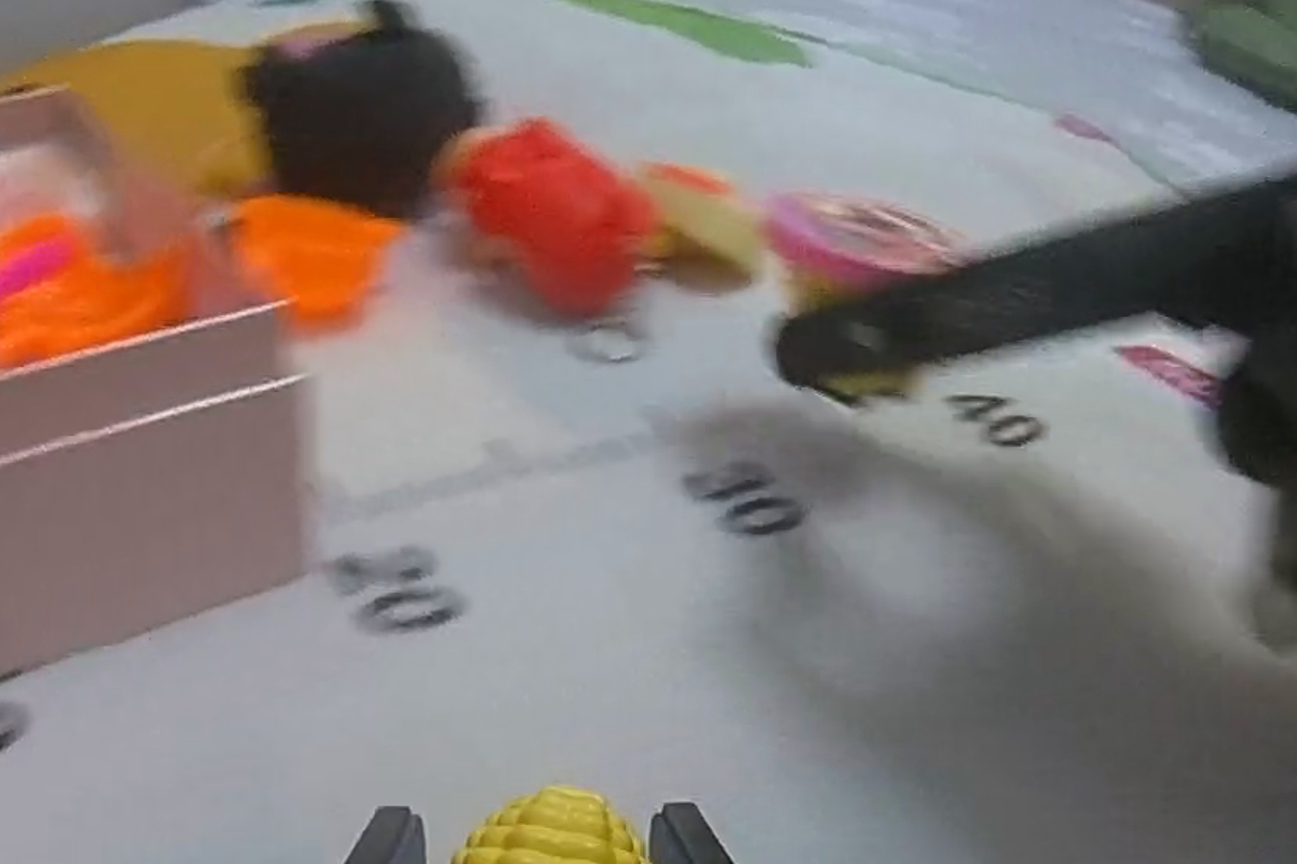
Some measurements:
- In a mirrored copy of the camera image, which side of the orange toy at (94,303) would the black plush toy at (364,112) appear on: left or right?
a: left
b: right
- a
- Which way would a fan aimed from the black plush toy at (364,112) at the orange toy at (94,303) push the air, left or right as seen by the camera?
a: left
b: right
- a
